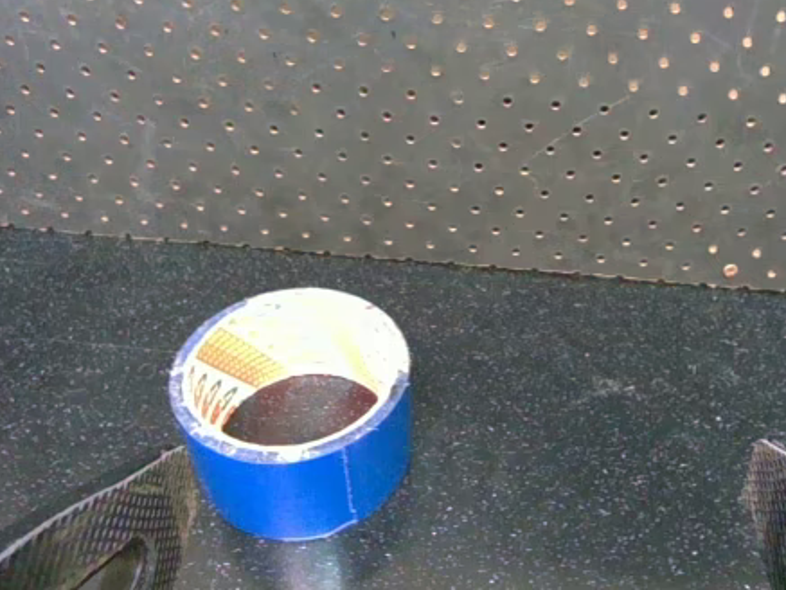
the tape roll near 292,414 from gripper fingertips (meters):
0.19
